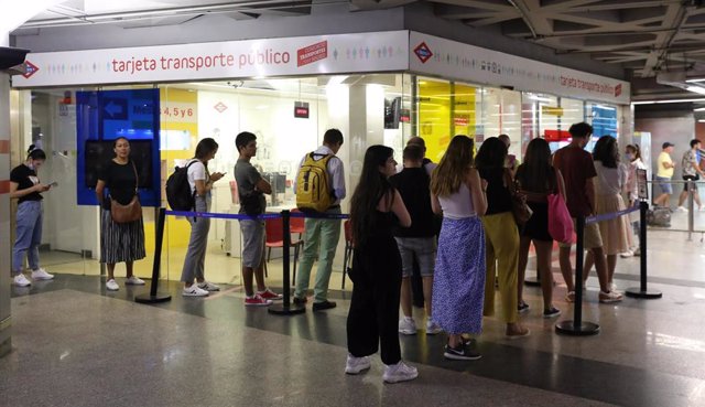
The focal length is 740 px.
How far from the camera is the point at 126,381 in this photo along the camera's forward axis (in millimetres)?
4941

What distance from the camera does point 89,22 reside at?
8.66 m

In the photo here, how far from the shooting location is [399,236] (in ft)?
19.6

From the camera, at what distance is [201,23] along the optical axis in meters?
8.71

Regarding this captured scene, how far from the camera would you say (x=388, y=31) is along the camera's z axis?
7.78 m

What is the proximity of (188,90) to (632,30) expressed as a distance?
5.92 m

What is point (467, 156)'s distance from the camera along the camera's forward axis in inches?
204

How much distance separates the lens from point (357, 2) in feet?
25.2

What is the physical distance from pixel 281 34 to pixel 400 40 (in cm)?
146

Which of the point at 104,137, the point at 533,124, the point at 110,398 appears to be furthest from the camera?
the point at 533,124

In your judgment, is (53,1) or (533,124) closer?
(53,1)

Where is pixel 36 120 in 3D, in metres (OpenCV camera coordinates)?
(-4.17, -1.09, 9.78)

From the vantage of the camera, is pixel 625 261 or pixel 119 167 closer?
pixel 119 167

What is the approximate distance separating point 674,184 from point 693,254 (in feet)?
14.7

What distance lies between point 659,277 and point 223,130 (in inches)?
232

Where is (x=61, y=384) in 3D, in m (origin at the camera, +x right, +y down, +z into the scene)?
(-1.93, 1.19, 4.89)

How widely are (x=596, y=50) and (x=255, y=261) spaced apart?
682 cm

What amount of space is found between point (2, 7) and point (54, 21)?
3.22 metres

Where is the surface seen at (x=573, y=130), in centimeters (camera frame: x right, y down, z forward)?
(211, -69, 706)

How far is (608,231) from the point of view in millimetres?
7660

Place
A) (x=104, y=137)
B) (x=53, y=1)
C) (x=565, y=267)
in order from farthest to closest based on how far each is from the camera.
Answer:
(x=104, y=137) > (x=565, y=267) > (x=53, y=1)

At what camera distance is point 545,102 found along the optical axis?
11.1 meters

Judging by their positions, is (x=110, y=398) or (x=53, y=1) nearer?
(x=110, y=398)
